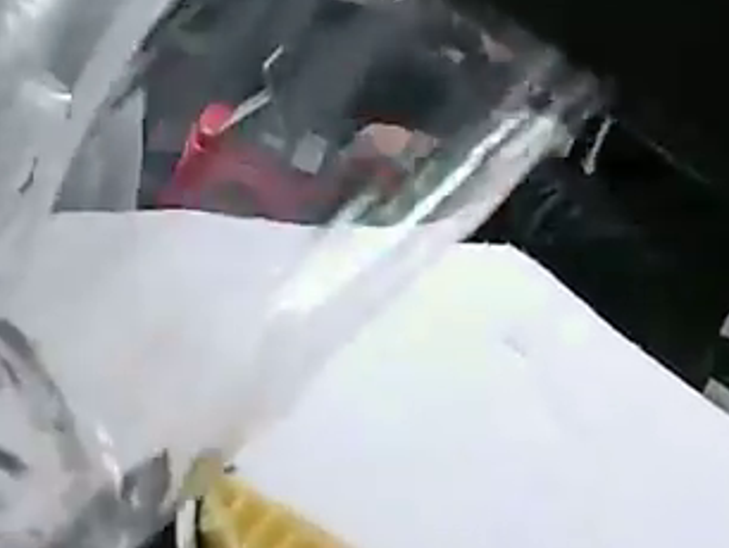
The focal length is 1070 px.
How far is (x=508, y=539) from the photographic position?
0.401m

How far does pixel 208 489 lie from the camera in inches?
4.76

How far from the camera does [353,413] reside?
1.452 feet

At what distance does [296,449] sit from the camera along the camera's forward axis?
40.7cm

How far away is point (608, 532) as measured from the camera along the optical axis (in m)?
0.429

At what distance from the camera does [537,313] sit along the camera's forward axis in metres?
0.600

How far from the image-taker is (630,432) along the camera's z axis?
510 millimetres

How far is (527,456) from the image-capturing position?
0.458 metres
